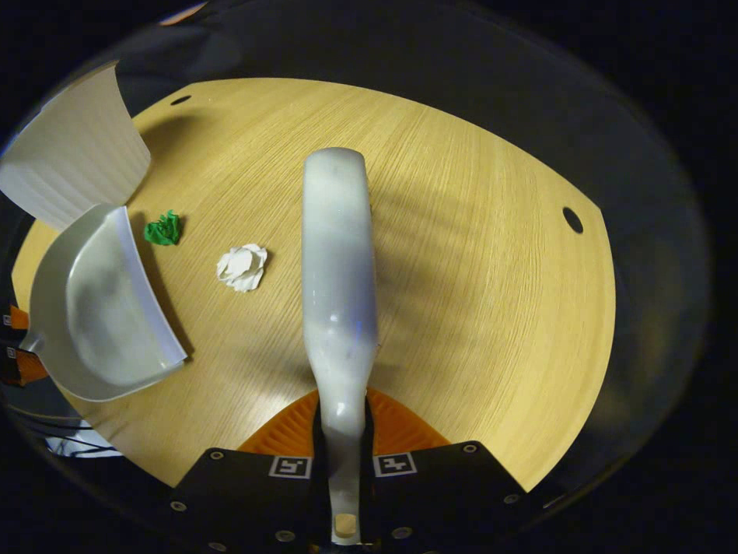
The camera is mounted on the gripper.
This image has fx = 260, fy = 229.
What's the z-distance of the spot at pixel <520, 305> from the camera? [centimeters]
Approx. 19.8 centimeters
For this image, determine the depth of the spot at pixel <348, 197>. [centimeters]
Approx. 9.9 centimeters
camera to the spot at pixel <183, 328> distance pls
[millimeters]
Approx. 152 millimeters
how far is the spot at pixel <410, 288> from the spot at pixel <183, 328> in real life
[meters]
Approx. 0.175 meters
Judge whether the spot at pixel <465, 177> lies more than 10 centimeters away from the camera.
Yes
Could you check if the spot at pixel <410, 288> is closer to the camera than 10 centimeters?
No
